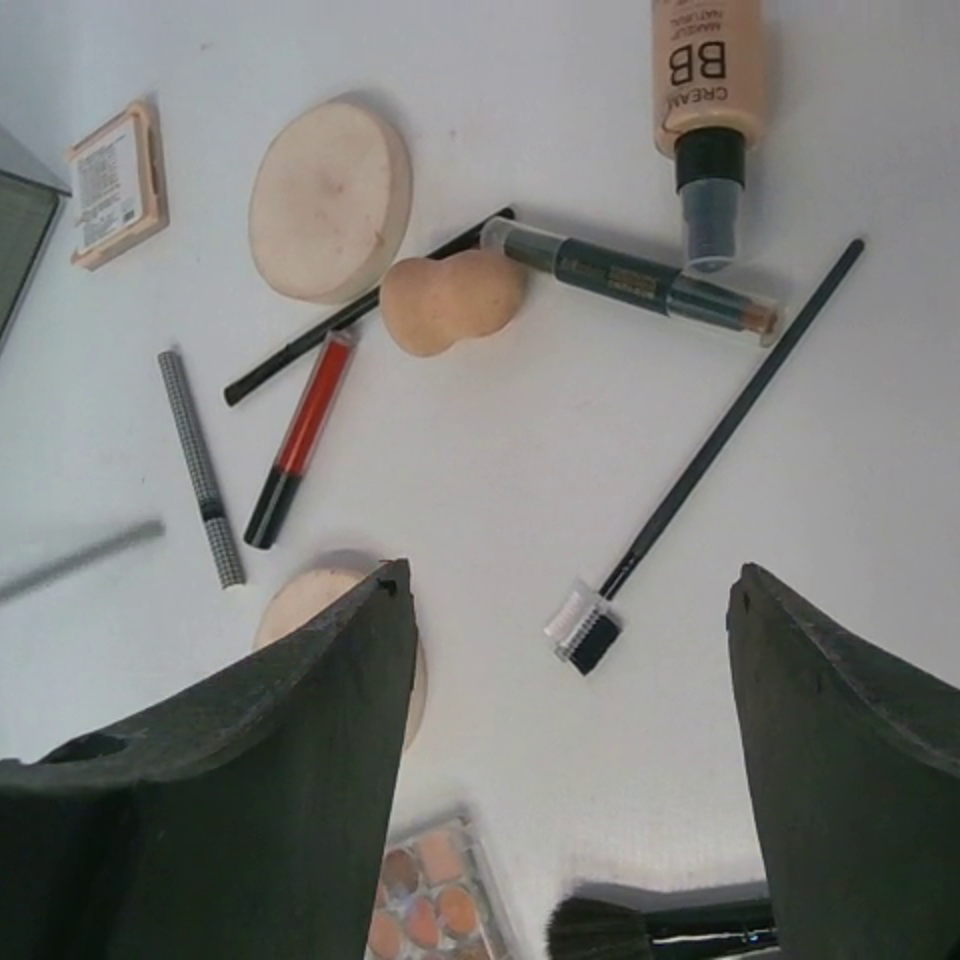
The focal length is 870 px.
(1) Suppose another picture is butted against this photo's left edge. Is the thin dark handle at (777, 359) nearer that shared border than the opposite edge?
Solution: no
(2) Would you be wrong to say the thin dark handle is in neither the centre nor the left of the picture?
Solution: no
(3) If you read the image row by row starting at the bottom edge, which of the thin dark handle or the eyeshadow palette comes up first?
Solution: the eyeshadow palette
